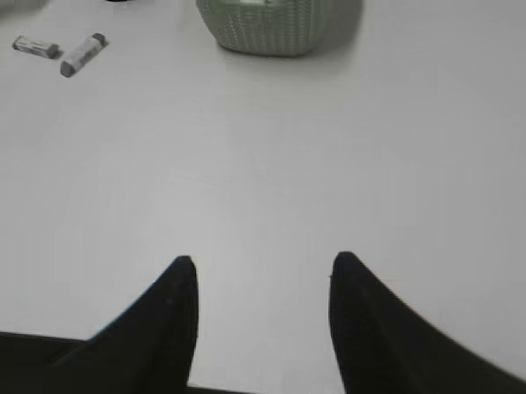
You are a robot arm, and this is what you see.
In the wrist-mounted camera's picture, how far above or below the tool's aim does the basket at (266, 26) appear, in centimetres?
4.7 centimetres up

Report the distance the basket lies ahead of the fingertips along the gripper's heading. (Unit: centimetres)
36.2 centimetres

